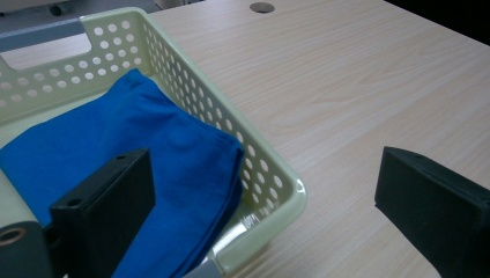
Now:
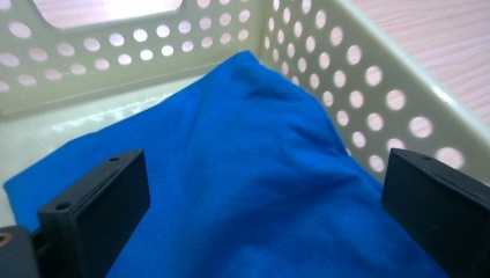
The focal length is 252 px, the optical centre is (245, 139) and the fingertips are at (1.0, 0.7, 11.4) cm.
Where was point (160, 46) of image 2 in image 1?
[83, 74]
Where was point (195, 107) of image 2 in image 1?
[107, 105]
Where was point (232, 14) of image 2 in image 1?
[126, 49]
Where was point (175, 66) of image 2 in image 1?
[97, 85]
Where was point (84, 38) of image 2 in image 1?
[34, 74]
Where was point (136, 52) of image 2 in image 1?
[69, 79]
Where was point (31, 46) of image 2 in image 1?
[2, 82]
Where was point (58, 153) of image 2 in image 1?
[24, 135]
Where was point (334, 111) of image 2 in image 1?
[184, 97]
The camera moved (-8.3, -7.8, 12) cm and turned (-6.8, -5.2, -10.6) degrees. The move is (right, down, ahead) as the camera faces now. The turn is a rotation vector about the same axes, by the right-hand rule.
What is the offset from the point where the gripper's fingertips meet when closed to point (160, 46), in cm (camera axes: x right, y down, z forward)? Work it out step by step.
In image 1: (83, 74)
Lens distortion: small
Corrected for the turn = (83, 74) rotated by (6.8, 5.2, 10.6) degrees = (124, 18)
Shift in x = 124 - 160 = -36 px
Pixels from centre = 124 - 245 = -121 px
Depth = (focal length · move right - pixels from centre · move ahead) / shift = (252 · (-8.3) - (-121) · 12) / (-36) = (-2091.6 - (-1452)) / (-36) = -639.6 / (-36) = 17.8 cm
Right of the camera = (x - centre x) · depth / focal length = (160 - 245) · 17.8 / 252 = -6.0 cm
Down from the camera = (y - centre y) · depth / focal length = (46 - 139) · 17.8 / 252 = -6.6 cm
Offset = (right, down, depth) - fingertips = (-6.0, -6.6, 17.8) - (1.0, 0.7, 11.4) = (-7.0, -7.3, 6.4) cm
Between the fingers? no
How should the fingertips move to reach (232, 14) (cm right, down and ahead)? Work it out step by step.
In image 1: (126, 49)
Lens distortion: small
Corrected for the turn = (126, 49) rotated by (6.8, 5.2, 10.6) degrees = (168, -1)
Shift in x = 168 - 232 = -64 px
Pixels from centre = 168 - 245 = -77 px
Depth = (focal length · move right - pixels from centre · move ahead) / shift = (252 · (-8.3) - (-77) · 12) / (-64) = (-2091.6 - (-924)) / (-64) = -1167.6 / (-64) = 18.2 cm
Right of the camera = (x - centre x) · depth / focal length = (232 - 245) · 18.2 / 252 = -0.9 cm
Down from the camera = (y - centre y) · depth / focal length = (14 - 139) · 18.2 / 252 = -9.0 cm
Offset = (right, down, depth) - fingertips = (-0.9, -9.0, 18.2) - (1.0, 0.7, 11.4) = (-1.9, -9.7, 6.8) cm
Between the fingers? no
